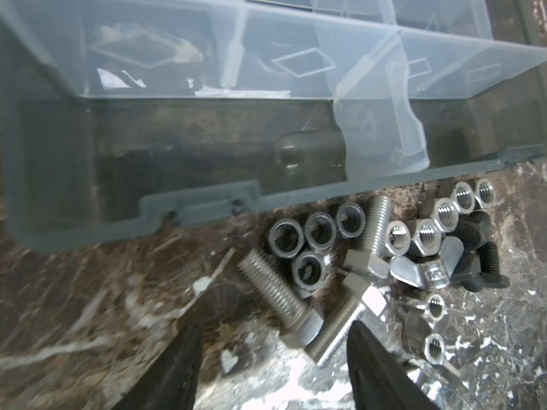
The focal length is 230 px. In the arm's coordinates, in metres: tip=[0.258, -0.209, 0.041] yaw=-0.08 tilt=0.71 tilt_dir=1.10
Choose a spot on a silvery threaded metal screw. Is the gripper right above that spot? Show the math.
Silvery threaded metal screw: at (256, 268)
Spot straight below the gripper: (251, 314)
Offset right in the image ≈ -0.001 m
Offset up in the image ≈ 0.024 m
Image right, in the arm's axes = (cos(yaw), sin(yaw)) = (cos(-0.08), sin(-0.08)) = (0.997, -0.080)
Image up, in the arm's axes = (-sin(yaw), cos(yaw)) = (0.080, 0.997)
Move = offset right · image right + offset up · image up = -0.001 · (0.997, -0.080) + 0.024 · (0.080, 0.997) = (0.001, 0.024) m
Goal = tip + move = (0.258, -0.209) + (0.001, 0.024) = (0.259, -0.185) m
Distance to move = √(0.001² + 0.024²) = 0.024 m
Lined up (within 0.02 m)? 0.024 ≥ 0.02, so no
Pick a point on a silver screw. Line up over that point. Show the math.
Silver screw: at (379, 204)
Spot straight below the gripper: (251, 314)
Offset right in the image ≈ 0.079 m
Offset up in the image ≈ 0.060 m
Image right, in the arm's axes = (cos(yaw), sin(yaw)) = (cos(-0.08), sin(-0.08)) = (0.997, -0.080)
Image up, in the arm's axes = (-sin(yaw), cos(yaw)) = (0.080, 0.997)
Move = offset right · image right + offset up · image up = 0.079 · (0.997, -0.080) + 0.060 · (0.080, 0.997) = (0.084, 0.053) m
Goal = tip + move = (0.258, -0.209) + (0.084, 0.053) = (0.342, -0.156) m
Distance to move = √(0.084² + 0.053²) = 0.099 m
Lined up to begin with (within 0.02 m)? 0.099 ≥ 0.02, so no
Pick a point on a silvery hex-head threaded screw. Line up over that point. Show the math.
Silvery hex-head threaded screw: at (299, 313)
Spot straight below the gripper: (251, 314)
Offset right in the image ≈ 0.022 m
Offset up in the image ≈ 0.002 m
Image right, in the arm's axes = (cos(yaw), sin(yaw)) = (cos(-0.08), sin(-0.08)) = (0.997, -0.080)
Image up, in the arm's axes = (-sin(yaw), cos(yaw)) = (0.080, 0.997)
Move = offset right · image right + offset up · image up = 0.022 · (0.997, -0.080) + 0.002 · (0.080, 0.997) = (0.022, 0.000) m
Goal = tip + move = (0.258, -0.209) + (0.022, 0.000) = (0.280, -0.209) m
Distance to move = √(0.022² + 0.000²) = 0.022 m
Lined up to begin with (within 0.02 m)? 0.022 ≥ 0.02, so no
